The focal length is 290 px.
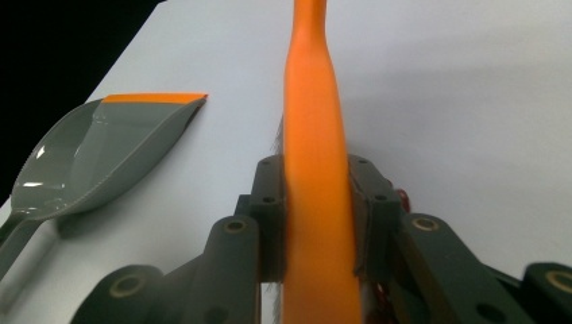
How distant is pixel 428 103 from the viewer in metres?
0.155

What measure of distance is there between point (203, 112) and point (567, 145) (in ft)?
0.747

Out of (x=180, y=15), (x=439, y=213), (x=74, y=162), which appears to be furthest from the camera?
(x=180, y=15)

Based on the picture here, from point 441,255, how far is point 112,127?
1.092 feet

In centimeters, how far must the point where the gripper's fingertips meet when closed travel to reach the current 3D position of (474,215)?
7.1

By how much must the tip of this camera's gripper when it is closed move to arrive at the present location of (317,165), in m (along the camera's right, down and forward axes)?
(0.001, -0.007, -0.025)

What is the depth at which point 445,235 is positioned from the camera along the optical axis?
0.064m

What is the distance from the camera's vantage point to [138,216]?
0.220m

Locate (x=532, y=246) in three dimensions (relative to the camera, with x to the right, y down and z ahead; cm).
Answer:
(9.1, 3.1, 10.7)

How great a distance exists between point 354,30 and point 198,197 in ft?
0.531

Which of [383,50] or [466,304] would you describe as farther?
[383,50]

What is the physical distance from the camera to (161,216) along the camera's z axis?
20.8 cm

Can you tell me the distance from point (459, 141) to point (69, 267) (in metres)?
0.284

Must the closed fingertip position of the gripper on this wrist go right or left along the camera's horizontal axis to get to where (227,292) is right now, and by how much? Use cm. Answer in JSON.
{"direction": "left", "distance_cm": 1.9}

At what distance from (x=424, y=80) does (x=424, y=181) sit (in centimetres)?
6.2

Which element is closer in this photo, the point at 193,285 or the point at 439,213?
the point at 193,285

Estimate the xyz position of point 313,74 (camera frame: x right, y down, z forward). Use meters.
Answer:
(0.010, -0.029, 0.096)

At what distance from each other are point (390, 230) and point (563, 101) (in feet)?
0.376

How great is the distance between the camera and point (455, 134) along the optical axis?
14.0 cm

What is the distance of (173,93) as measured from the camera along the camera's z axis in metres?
0.284

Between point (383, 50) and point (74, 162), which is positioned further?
point (74, 162)

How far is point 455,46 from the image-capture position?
164mm

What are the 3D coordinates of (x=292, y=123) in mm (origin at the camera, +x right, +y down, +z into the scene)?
(2, -12, 93)

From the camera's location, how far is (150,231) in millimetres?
206

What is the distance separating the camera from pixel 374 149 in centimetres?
15.6

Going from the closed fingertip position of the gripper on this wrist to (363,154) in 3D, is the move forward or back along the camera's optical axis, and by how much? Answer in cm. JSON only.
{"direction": "forward", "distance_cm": 4.5}

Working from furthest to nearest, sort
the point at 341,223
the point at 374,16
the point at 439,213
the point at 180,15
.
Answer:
the point at 180,15
the point at 374,16
the point at 439,213
the point at 341,223
